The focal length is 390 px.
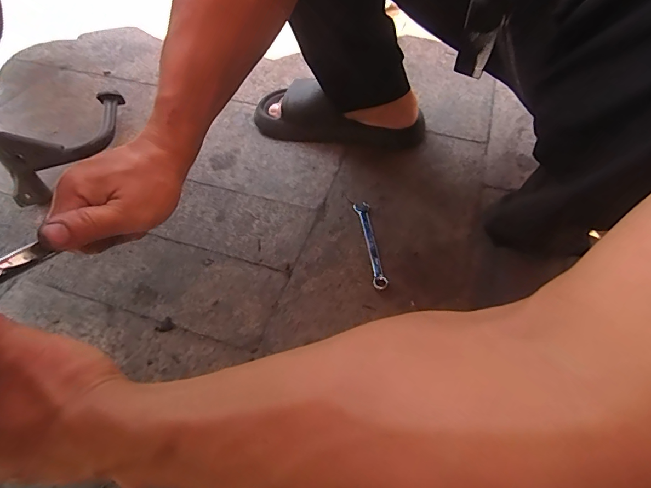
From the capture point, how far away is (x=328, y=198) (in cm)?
53.4

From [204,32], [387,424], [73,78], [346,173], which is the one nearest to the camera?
[387,424]

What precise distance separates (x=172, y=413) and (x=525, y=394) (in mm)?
145

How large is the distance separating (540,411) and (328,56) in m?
0.511

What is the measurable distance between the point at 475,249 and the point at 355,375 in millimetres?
370

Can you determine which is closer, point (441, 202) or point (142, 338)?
point (142, 338)

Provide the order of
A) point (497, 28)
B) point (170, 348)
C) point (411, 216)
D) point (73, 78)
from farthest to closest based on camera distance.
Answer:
point (73, 78) > point (411, 216) > point (170, 348) > point (497, 28)

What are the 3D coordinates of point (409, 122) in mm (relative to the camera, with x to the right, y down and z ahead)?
(124, -181, 577)

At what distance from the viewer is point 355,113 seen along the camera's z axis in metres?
0.564

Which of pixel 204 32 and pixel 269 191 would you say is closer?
pixel 204 32

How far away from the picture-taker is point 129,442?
0.177 meters

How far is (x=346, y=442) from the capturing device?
0.459 feet

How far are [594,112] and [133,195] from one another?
27.6 centimetres

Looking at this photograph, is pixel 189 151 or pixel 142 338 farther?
pixel 142 338

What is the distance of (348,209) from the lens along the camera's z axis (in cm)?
51.7

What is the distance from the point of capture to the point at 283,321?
423 mm

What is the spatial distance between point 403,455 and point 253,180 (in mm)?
474

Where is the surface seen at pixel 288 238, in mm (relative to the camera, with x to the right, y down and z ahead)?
(-47, -7, 494)

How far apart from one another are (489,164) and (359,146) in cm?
19.2

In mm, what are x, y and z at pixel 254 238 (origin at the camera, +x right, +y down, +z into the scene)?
(-90, -7, 492)

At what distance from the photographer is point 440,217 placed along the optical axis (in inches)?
20.16

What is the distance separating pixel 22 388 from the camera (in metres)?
0.188

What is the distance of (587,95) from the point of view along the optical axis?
0.184m
